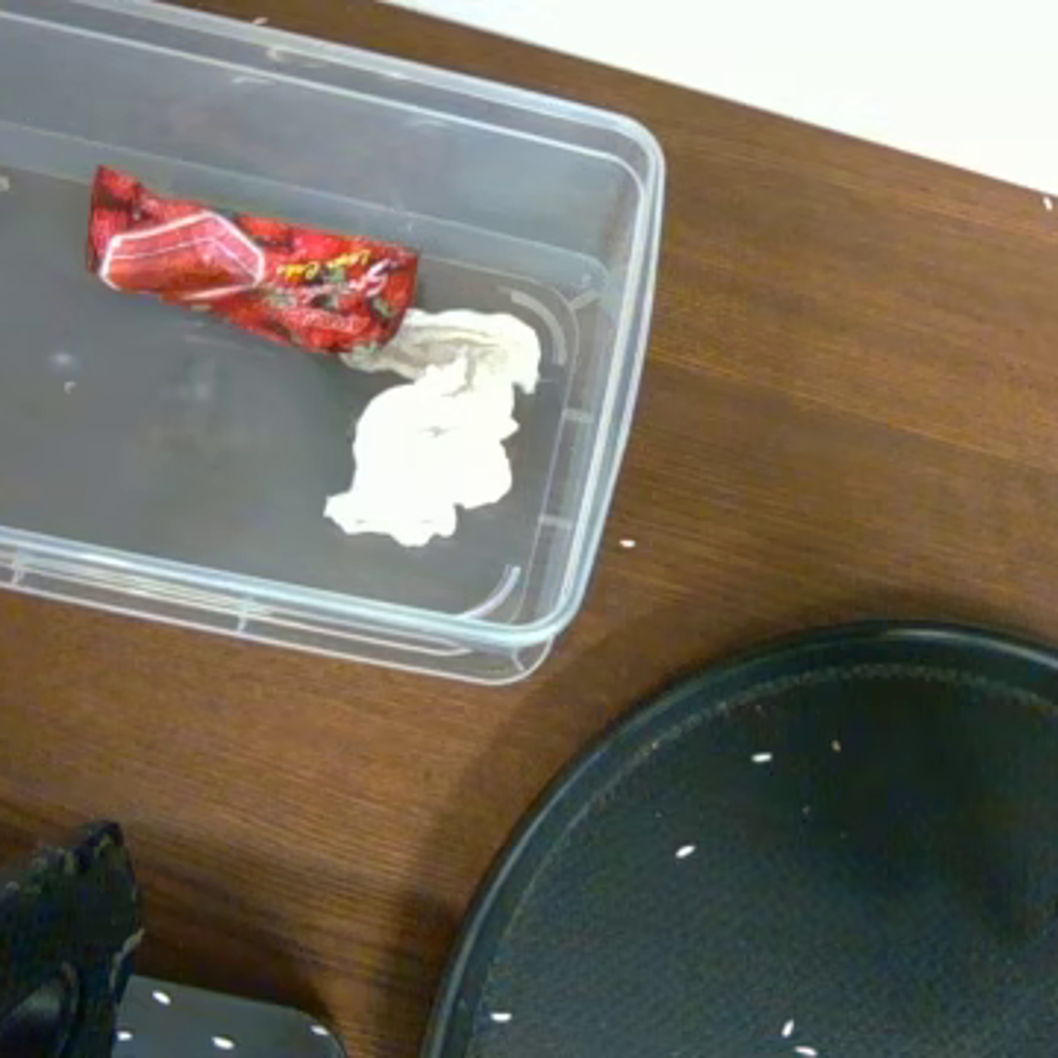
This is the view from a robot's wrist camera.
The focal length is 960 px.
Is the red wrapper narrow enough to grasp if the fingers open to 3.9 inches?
yes
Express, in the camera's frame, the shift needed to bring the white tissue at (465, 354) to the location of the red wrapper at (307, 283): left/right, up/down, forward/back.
2.6 inches to the left / 1.2 inches up / 0.4 inches forward
